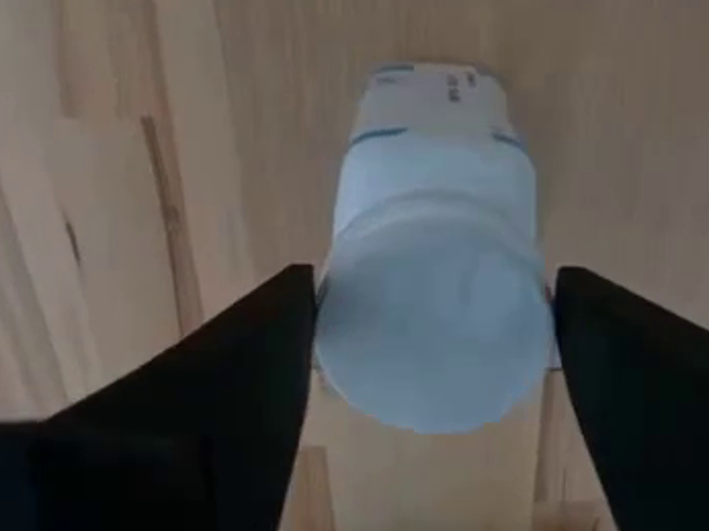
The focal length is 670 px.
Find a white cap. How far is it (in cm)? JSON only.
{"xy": [433, 316], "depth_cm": 10.3}
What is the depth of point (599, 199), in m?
0.19
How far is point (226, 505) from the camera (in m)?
0.06
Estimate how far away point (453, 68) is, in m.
0.17
